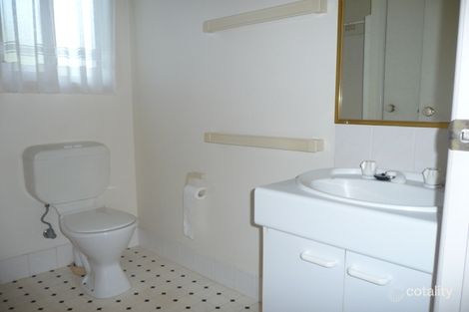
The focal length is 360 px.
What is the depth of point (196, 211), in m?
2.127
